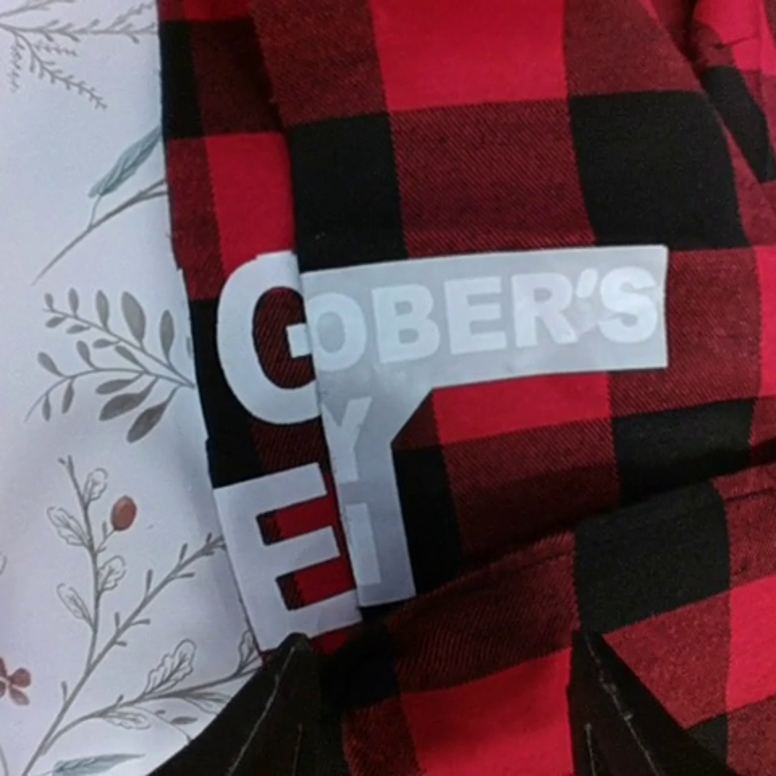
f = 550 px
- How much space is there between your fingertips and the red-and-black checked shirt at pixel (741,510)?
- 0.074 metres
